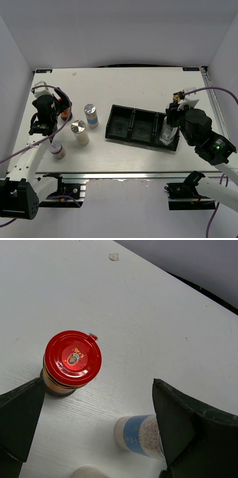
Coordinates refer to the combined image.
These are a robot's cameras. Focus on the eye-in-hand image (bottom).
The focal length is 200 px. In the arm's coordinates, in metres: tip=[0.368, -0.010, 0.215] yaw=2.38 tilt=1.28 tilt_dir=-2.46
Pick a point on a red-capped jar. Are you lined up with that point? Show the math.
Red-capped jar: pixel (72, 357)
Spot straight below the gripper: (56, 411)
Gap right in the image ≈ -0.007 m (measured parallel to the ground, though from here the point appears right of the landing spot)
Gap up in the image ≈ 0.044 m
Image right, in the arm's axes = (cos(yaw), sin(yaw)) = (cos(2.38), sin(2.38)) = (-0.724, 0.690)
Image up, in the arm's axes = (-sin(yaw), cos(yaw)) = (-0.690, -0.724)
Move = gap right * image right + gap up * image up = -0.007 * (-0.724, 0.690) + 0.044 * (-0.690, -0.724) = (-0.025, -0.037) m
New position = tip + move = (0.368, -0.010) + (-0.025, -0.037) = (0.343, -0.047) m
Length of the move = sqrt((-0.025)^2 + (-0.037)^2) = 0.045 m
Lined up (within 0.02 m)? 0.045 >= 0.02, so no
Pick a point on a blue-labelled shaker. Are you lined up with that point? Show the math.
Blue-labelled shaker: pixel (140, 436)
Spot straight below the gripper: (56, 411)
Gap right in the image ≈ 0.101 m
Gap up in the image ≈ -0.039 m
Image right, in the arm's axes = (cos(yaw), sin(yaw)) = (cos(2.38), sin(2.38)) = (-0.724, 0.690)
Image up, in the arm's axes = (-sin(yaw), cos(yaw)) = (-0.690, -0.724)
Move = gap right * image right + gap up * image up = 0.101 * (-0.724, 0.690) + (-0.039) * (-0.690, -0.724) = (-0.046, 0.098) m
New position = tip + move = (0.368, -0.010) + (-0.046, 0.098) = (0.322, 0.088) m
Length of the move = sqrt((-0.046)^2 + 0.098^2) = 0.108 m
Lined up (within 0.02 m)? 0.108 >= 0.02, so no
